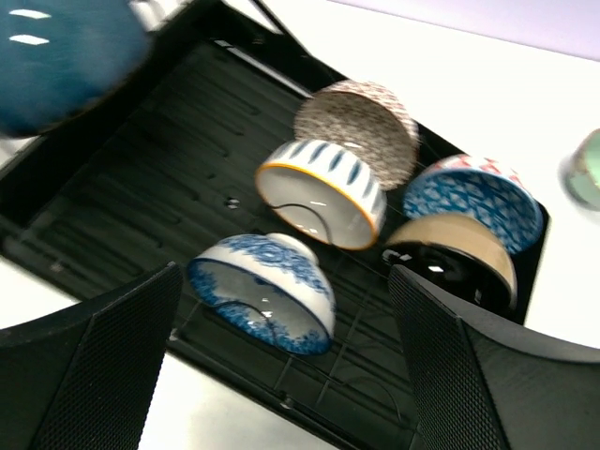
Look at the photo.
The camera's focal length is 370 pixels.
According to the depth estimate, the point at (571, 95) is 23.5 inches from the camera.
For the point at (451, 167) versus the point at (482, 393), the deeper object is the point at (451, 167).
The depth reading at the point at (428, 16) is 21.6 inches.
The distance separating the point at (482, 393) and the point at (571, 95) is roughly 28.0 inches.
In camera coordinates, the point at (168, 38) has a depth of 11.0 inches.
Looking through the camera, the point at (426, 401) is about 4.2 inches away.
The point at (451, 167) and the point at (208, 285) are 9.0 inches apart.
